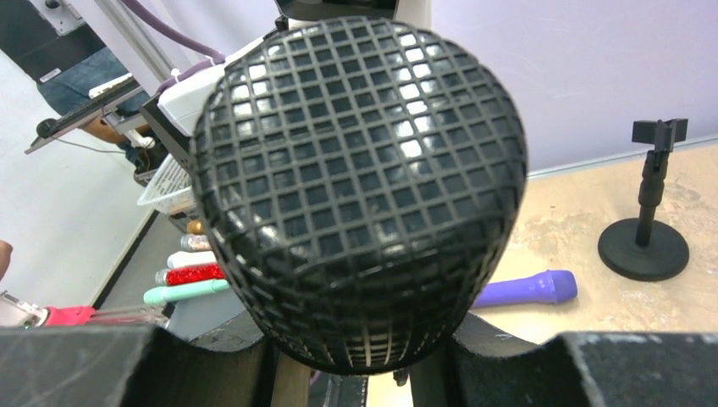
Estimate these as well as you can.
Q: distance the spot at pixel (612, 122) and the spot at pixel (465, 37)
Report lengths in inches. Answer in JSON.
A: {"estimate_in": 13.1}
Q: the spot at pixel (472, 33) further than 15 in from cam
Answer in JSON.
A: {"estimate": true}
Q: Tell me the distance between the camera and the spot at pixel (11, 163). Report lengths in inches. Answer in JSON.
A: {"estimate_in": 82.1}
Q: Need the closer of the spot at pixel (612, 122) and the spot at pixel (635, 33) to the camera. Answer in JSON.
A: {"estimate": "spot at pixel (635, 33)"}
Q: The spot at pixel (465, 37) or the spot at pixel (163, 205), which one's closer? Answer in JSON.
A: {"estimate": "spot at pixel (465, 37)"}
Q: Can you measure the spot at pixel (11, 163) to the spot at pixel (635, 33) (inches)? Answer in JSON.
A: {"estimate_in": 113.6}
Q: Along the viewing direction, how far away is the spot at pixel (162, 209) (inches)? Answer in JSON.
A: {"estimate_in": 49.3}
